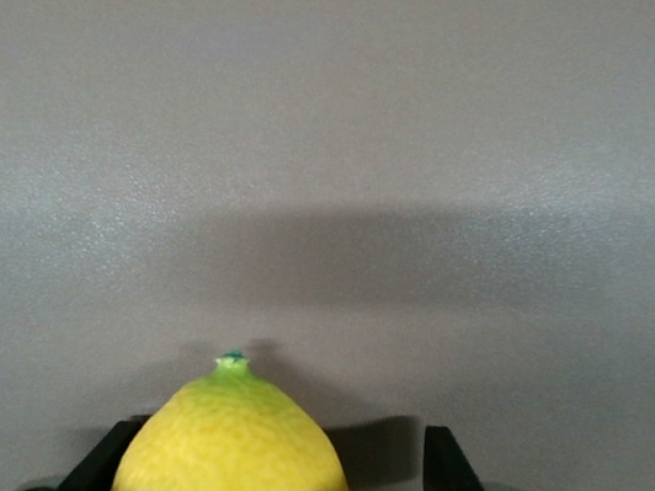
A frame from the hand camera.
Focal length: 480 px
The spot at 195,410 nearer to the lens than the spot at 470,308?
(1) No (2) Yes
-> 2
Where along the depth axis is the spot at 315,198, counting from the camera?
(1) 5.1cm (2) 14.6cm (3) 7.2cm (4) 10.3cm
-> 2
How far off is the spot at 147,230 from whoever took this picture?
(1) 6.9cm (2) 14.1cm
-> 2
